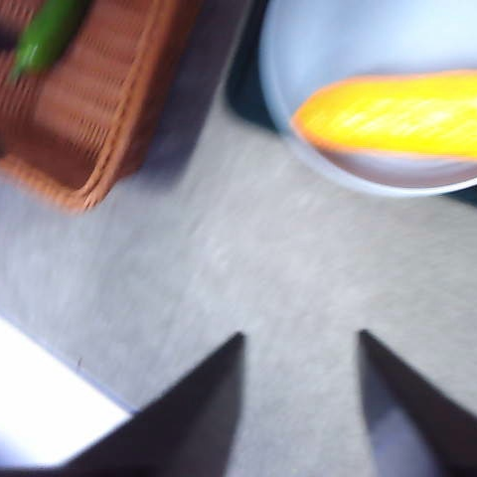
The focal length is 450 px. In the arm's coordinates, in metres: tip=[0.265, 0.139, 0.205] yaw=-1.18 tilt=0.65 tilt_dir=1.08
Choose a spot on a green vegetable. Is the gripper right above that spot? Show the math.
Green vegetable: pixel (48, 36)
Where the gripper would land: (419, 314)
Error right in the picture ≈ -0.288 m
Error up in the picture ≈ 0.220 m
Picture right, in the arm's axes = (cos(yaw), sin(yaw)) = (cos(-1.18), sin(-1.18)) = (0.381, -0.925)
Picture up, in the arm's axes = (-sin(yaw), cos(yaw)) = (0.925, 0.381)
Move = error right * picture right + error up * picture up = -0.288 * (0.381, -0.925) + 0.220 * (0.925, 0.381) = (0.094, 0.350) m
Goal = tip + move = (0.265, 0.139) + (0.094, 0.350) = (0.359, 0.489) m
Length of the move = sqrt(0.094^2 + 0.350^2) = 0.362 m
Lined up (within 0.02 m)? 0.362 >= 0.02, so no
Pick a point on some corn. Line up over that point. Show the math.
Corn: pixel (419, 113)
Where the gripper would land: (419, 314)
Error right in the picture ≈ 0.011 m
Error up in the picture ≈ 0.111 m
Picture right, in the arm's axes = (cos(yaw), sin(yaw)) = (cos(-1.18), sin(-1.18)) = (0.381, -0.925)
Picture up, in the arm's axes = (-sin(yaw), cos(yaw)) = (0.925, 0.381)
Move = error right * picture right + error up * picture up = 0.011 * (0.381, -0.925) + 0.111 * (0.925, 0.381) = (0.107, 0.032) m
Goal = tip + move = (0.265, 0.139) + (0.107, 0.032) = (0.372, 0.171) m
Length of the move = sqrt(0.107^2 + 0.032^2) = 0.112 m
Lined up to begin with (within 0.02 m)? 0.112 >= 0.02, so no
